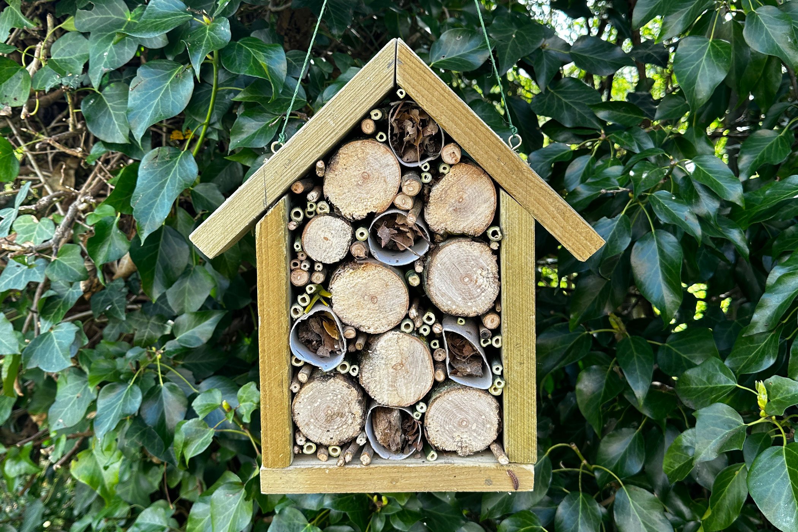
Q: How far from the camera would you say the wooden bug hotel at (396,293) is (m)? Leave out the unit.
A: 0.471
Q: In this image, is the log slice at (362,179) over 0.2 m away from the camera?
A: Yes
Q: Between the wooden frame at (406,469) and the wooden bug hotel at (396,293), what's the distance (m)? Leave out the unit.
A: 0.125
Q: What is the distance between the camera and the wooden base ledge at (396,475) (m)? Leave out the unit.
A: 0.484
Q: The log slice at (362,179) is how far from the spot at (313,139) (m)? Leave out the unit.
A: 0.042
